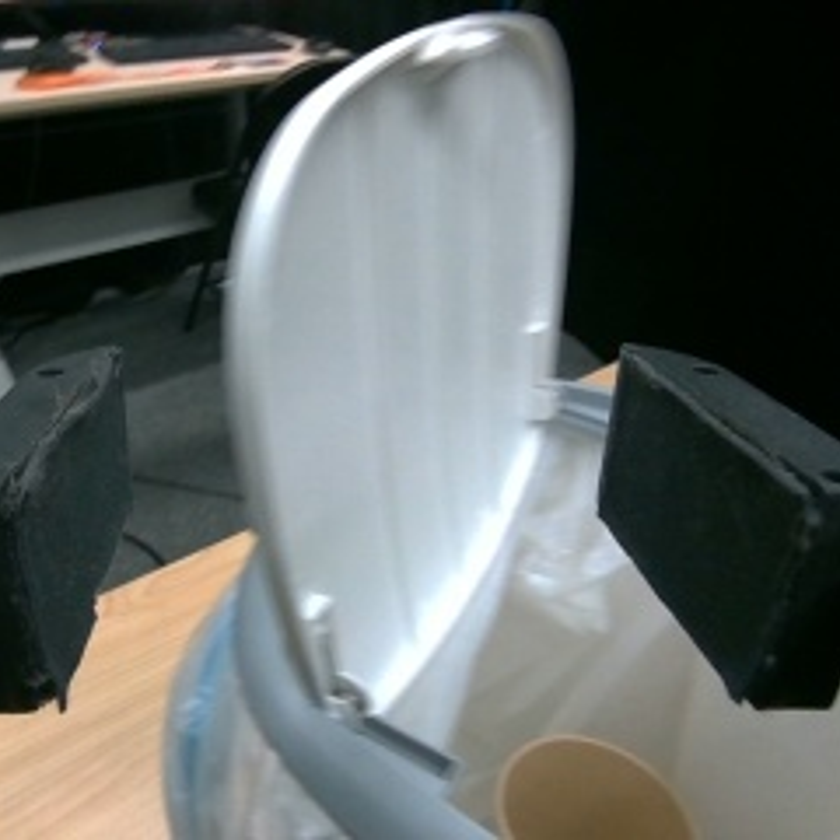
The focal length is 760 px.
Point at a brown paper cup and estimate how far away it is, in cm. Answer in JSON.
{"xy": [589, 796], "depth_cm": 30.4}
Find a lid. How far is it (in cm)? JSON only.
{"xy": [397, 351], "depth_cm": 17.6}
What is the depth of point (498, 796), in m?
0.293
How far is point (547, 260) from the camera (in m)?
0.253
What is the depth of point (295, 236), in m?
0.132
